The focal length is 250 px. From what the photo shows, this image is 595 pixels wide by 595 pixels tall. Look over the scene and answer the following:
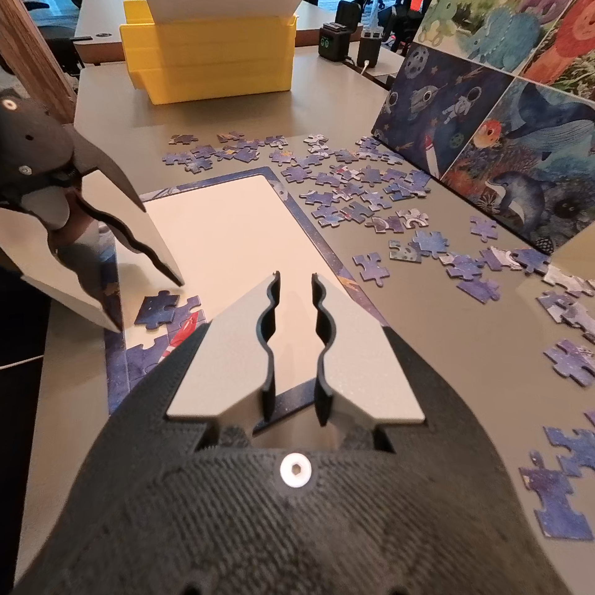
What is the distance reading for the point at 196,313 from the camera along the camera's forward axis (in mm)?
215

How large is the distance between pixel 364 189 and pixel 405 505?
13.26 inches

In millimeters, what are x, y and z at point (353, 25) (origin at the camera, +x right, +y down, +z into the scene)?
(133, -644, 592)

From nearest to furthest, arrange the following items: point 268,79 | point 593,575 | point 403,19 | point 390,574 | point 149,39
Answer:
1. point 390,574
2. point 593,575
3. point 149,39
4. point 268,79
5. point 403,19

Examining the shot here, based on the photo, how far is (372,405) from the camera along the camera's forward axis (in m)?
0.066

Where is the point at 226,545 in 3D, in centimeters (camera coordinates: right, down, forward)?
(-1.2, 4.0, 4.1)

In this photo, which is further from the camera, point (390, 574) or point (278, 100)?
point (278, 100)

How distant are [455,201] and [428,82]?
160 millimetres

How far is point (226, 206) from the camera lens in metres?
0.297

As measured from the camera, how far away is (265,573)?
3.8 cm

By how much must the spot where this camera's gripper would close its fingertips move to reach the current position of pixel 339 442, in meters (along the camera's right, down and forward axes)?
(0.027, 0.109, 0.011)

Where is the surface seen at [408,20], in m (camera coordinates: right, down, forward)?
(0.956, -2.373, 2.142)

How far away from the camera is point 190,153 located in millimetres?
365

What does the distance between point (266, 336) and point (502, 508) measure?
0.080 meters

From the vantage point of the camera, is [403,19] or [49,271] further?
[403,19]

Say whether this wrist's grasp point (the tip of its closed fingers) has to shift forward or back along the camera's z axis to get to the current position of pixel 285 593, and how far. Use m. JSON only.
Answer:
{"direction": "back", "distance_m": 0.116}

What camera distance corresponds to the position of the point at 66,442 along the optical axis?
0.528ft

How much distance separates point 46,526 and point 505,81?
1.704 feet

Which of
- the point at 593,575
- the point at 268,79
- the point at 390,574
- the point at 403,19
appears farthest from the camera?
the point at 403,19

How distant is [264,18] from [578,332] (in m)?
0.592

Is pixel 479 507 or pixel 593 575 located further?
pixel 593 575

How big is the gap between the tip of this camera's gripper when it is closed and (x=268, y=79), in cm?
52.0

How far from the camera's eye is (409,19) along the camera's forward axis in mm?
2135

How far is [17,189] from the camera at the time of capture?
0.528 feet

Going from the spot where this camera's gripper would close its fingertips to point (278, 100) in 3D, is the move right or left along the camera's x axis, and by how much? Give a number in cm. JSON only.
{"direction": "left", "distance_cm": 3.7}

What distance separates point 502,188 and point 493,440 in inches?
10.44

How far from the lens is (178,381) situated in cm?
7.2
